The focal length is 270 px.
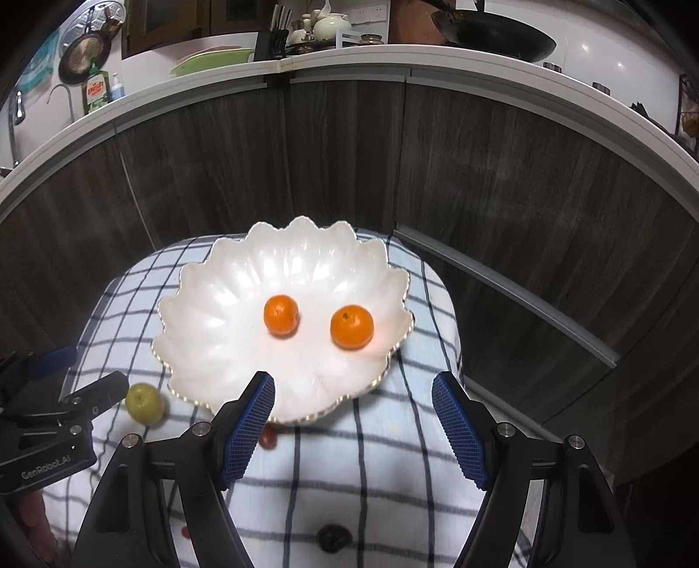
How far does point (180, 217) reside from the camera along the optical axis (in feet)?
1.80

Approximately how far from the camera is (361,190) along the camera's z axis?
1.931ft

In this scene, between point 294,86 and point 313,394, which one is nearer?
point 313,394

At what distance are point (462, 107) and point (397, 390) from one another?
0.43m

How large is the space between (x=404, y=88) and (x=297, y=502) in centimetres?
60.2

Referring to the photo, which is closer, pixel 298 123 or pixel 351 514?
pixel 351 514

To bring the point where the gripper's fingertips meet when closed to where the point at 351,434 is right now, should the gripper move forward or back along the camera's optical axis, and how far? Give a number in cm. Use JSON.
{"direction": "forward", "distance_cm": 10.0}

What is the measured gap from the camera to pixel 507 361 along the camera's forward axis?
551 millimetres

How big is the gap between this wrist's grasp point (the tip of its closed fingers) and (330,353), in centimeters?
16.0

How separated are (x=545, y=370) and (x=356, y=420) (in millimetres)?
490

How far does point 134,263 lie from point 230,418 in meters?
0.67

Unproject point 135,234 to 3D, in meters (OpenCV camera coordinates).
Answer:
(-0.514, -0.156, 0.467)

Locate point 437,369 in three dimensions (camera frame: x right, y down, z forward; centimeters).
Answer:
(9.0, 7.4, 27.4)

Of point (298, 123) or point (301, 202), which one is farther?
point (301, 202)

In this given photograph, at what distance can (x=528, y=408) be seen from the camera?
1.851ft

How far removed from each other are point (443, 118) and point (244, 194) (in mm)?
545

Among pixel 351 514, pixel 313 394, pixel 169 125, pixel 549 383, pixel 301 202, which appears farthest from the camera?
pixel 301 202

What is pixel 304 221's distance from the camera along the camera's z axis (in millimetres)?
361

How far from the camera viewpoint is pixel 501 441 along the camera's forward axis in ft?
0.20

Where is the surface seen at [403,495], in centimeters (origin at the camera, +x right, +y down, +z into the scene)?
(4.3, 16.8, 18.5)

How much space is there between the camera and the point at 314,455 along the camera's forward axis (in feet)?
0.71

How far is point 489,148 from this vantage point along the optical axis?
1.119 feet

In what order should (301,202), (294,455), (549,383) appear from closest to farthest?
(294,455), (549,383), (301,202)

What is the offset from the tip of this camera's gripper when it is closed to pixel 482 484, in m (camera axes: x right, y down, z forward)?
(0.034, 0.013, -0.076)

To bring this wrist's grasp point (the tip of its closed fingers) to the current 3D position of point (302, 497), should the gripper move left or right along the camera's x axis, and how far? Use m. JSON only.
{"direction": "left", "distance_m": 0.045}

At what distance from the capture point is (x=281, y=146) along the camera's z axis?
661 millimetres

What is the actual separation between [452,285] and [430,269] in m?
0.19
